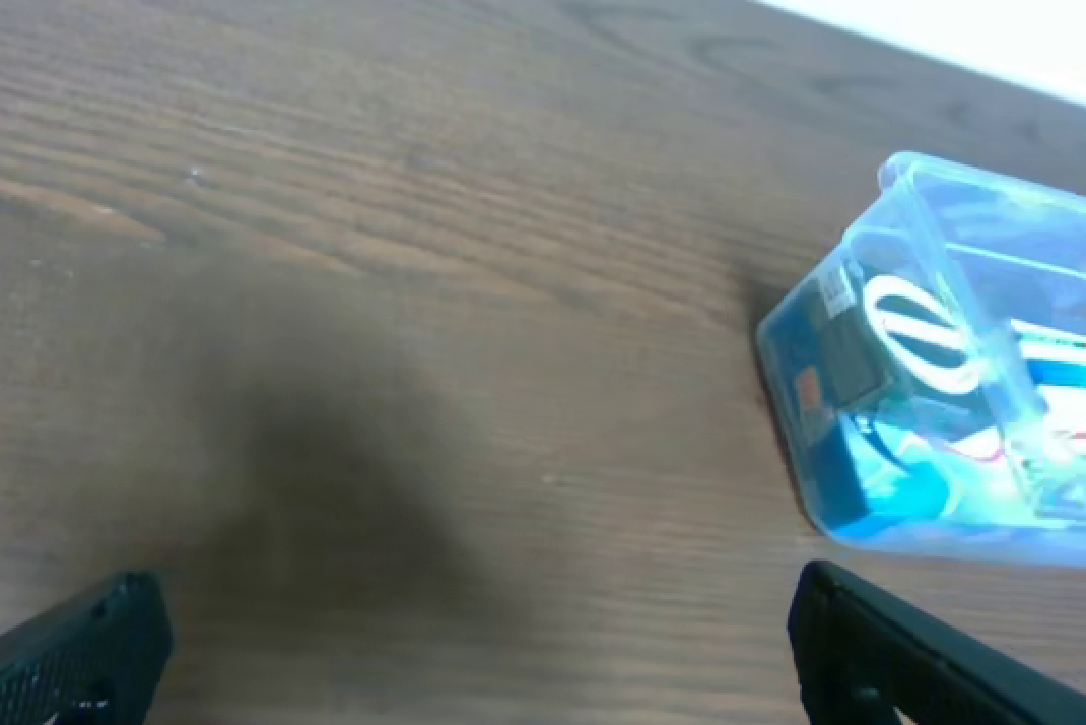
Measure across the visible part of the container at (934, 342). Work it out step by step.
Physical span ~ 15.4 cm
Opposite edges: (932, 159), (932, 553)
Apparent span = 553 - 159 = 394 px
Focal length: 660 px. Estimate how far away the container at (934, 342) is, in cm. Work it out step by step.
Distance = focal length * physical span / apparent span = 660 * 15.4 / 394 = 25.8 cm
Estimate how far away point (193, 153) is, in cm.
27.3
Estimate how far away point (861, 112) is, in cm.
47.4
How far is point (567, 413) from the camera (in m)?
0.259
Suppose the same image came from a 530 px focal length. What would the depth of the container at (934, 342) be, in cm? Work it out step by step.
Distance = focal length * physical span / apparent span = 530 * 15.4 / 394 = 20.7 cm
